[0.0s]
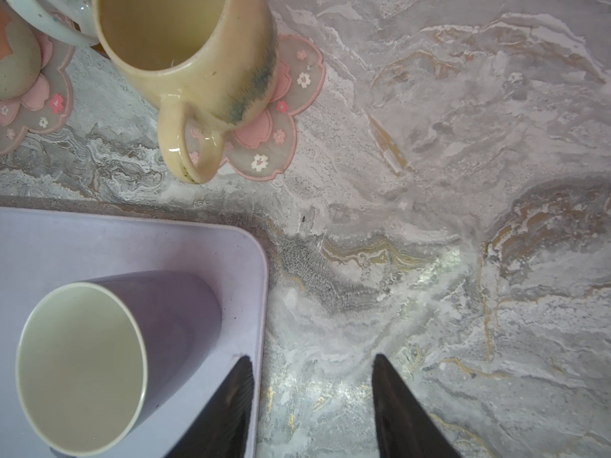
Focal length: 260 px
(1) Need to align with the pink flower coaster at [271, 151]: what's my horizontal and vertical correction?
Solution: Left 1.2in; up 1.6in.
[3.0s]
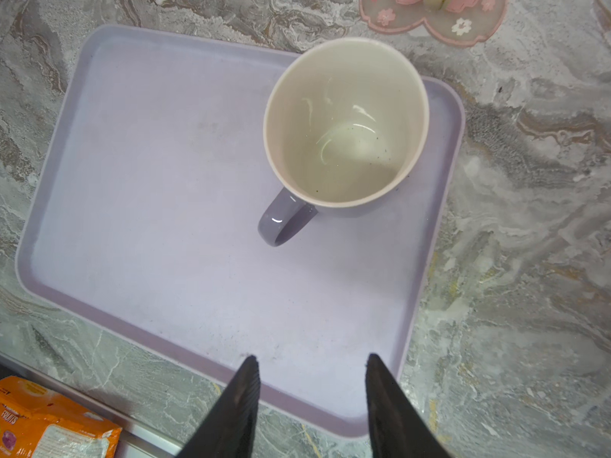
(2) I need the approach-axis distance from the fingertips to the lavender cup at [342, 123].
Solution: 6.4in.
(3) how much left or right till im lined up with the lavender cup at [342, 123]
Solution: Right 1.1in.
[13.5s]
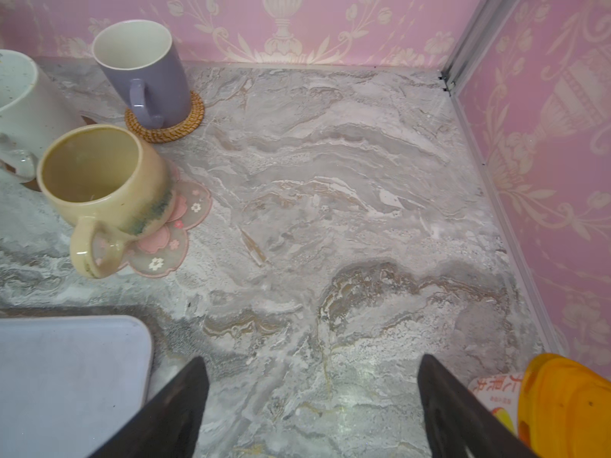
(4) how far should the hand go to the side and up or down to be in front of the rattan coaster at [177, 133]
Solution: Left 7.1in; up 1.2in.
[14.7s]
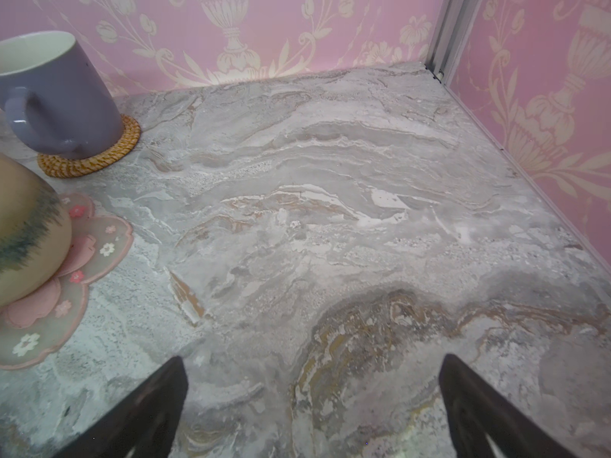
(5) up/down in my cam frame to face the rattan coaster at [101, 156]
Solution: Up.
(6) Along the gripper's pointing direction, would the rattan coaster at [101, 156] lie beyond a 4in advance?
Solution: Yes.
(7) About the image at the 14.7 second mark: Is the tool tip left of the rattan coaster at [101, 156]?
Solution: No.
